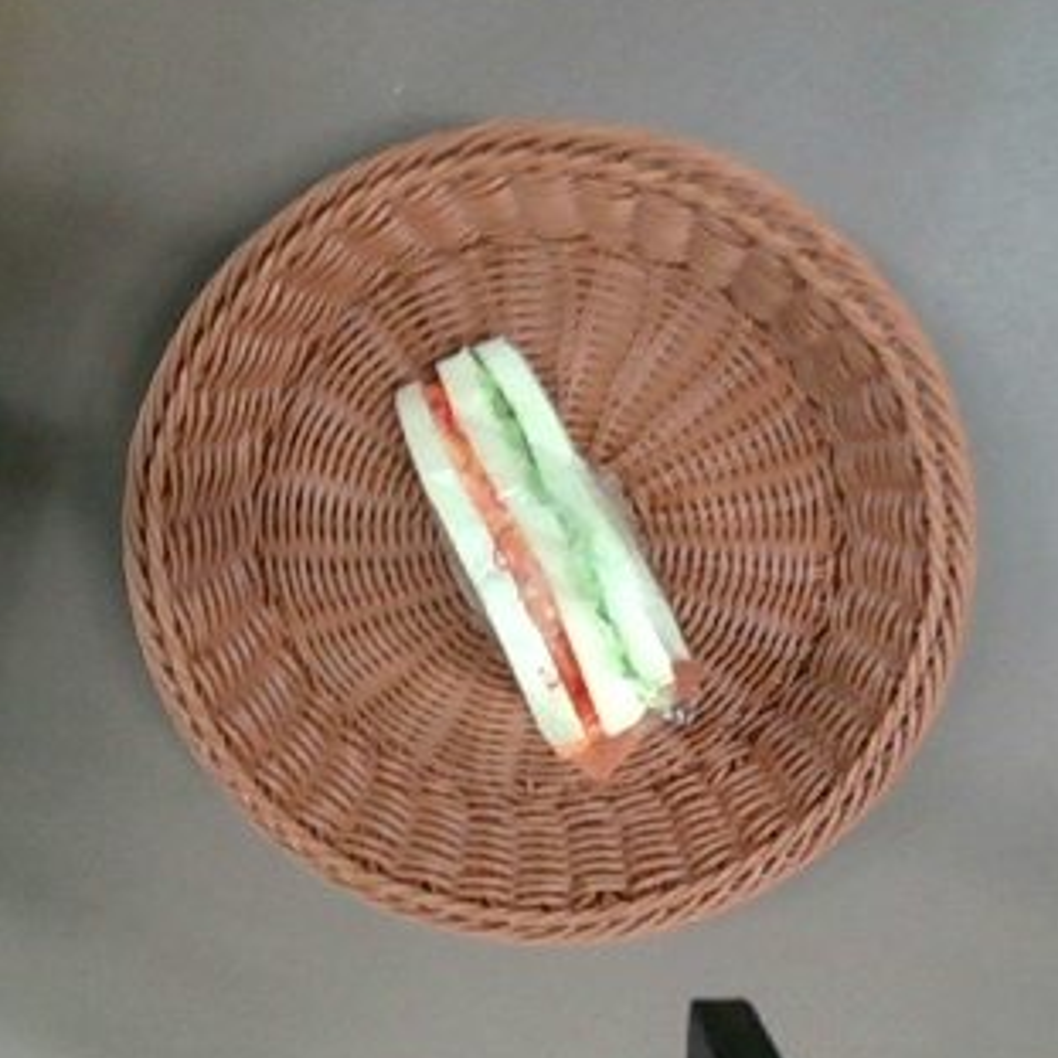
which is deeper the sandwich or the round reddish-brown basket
The round reddish-brown basket lies farther out.
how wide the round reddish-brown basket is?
Something like 0.293 m.
